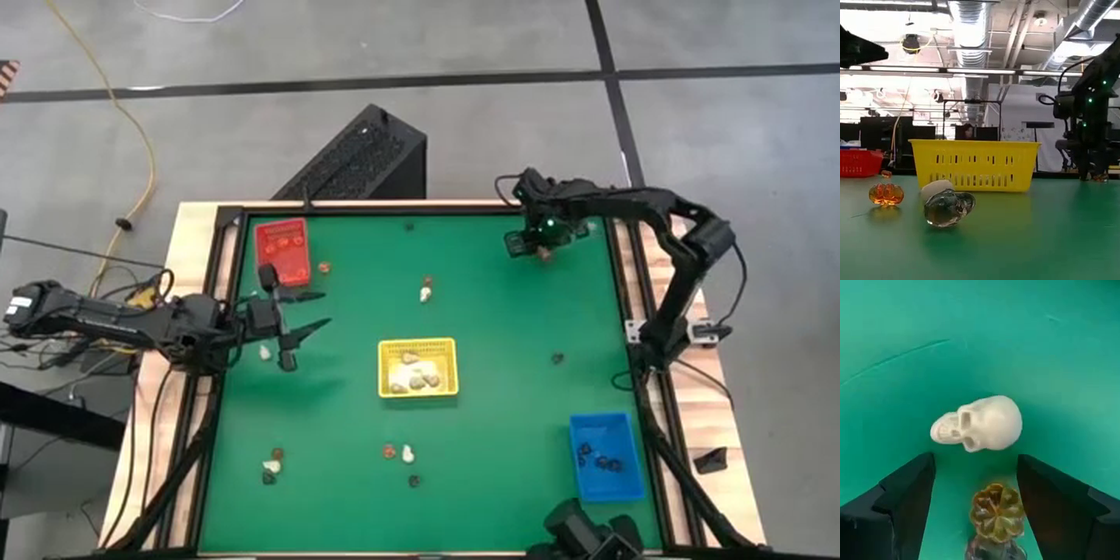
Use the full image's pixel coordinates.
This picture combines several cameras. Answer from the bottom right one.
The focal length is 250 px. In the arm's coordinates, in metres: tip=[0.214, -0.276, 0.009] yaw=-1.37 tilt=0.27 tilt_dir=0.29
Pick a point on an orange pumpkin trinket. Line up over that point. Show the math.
Orange pumpkin trinket: pixel (996, 510)
Going straight down, the gripper lands at: (976, 464)
Gap right in the picture ≈ 0.008 m
Gap up in the picture ≈ -0.017 m
Picture right, in the arm's axes = (cos(yaw), sin(yaw)) = (cos(-1.37), sin(-1.37)) = (0.199, -0.980)
Picture up, in the arm's axes = (-sin(yaw), cos(yaw)) = (0.980, 0.199)
Move = gap right × picture right + gap up × picture up = 0.008 × (0.199, -0.980) + (-0.017) × (0.980, 0.199) = (-0.015, -0.011) m
Target = tip + move = (0.214, -0.276) + (-0.015, -0.011) = (0.199, -0.287) m
Distance to move = √((-0.015)² + (-0.011)²) = 0.019 m
Lined up before moving (within 0.02 m)? 0.019 < 0.02, so yes
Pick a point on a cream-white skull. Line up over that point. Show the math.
Cream-white skull: pixel (980, 424)
Going straight down, the gripper lands at: (976, 464)
Gap right in the picture ≈ 0.001 m
Gap up in the picture ≈ 0.018 m
Picture right, in the arm's axes = (cos(yaw), sin(yaw)) = (cos(-1.37), sin(-1.37)) = (0.199, -0.980)
Picture up, in the arm's axes = (-sin(yaw), cos(yaw)) = (0.980, 0.199)
Move = gap right × picture right + gap up × picture up = 0.001 × (0.199, -0.980) + 0.018 × (0.980, 0.199) = (0.018, 0.003) m
Target = tip + move = (0.214, -0.276) + (0.018, 0.003) = (0.232, -0.273) m
Distance to move = √(0.018² + 0.003²) = 0.018 m
Lined up before moving (within 0.02 m)? 0.018 < 0.02, so yes
